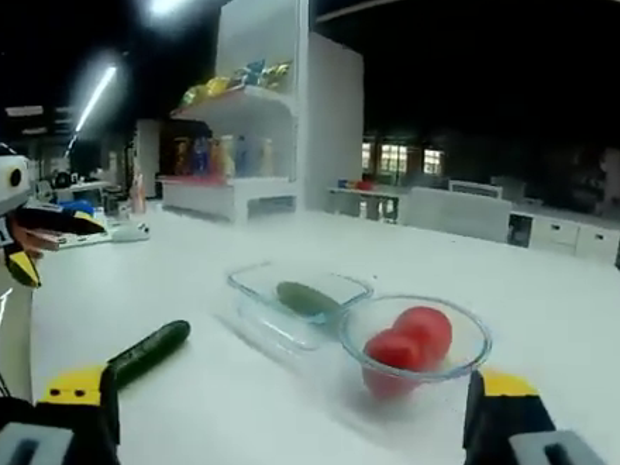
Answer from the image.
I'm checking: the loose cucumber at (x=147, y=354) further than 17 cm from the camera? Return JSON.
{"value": true}
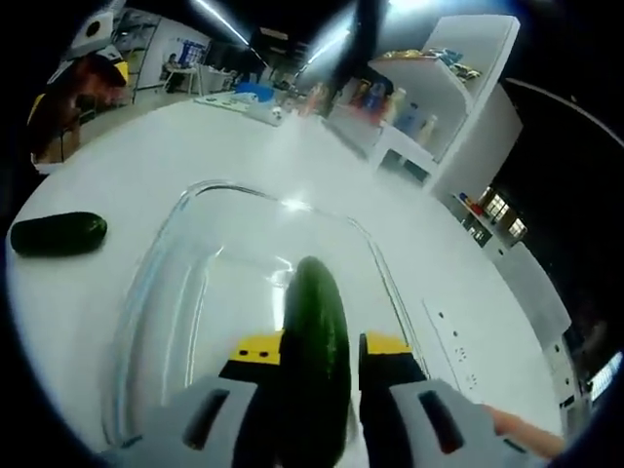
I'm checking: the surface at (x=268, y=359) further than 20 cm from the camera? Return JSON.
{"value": false}
